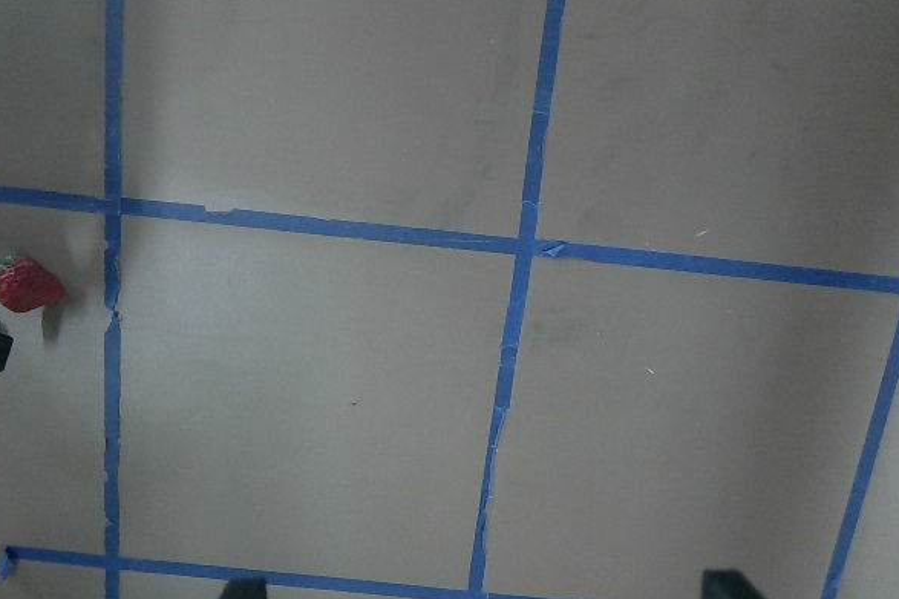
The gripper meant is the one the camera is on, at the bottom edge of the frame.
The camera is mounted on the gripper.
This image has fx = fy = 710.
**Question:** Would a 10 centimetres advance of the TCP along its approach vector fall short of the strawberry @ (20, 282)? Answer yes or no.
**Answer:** Yes.

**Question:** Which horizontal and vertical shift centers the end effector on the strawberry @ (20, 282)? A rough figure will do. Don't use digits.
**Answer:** Twenty-four centimetres left / six centimetres up.

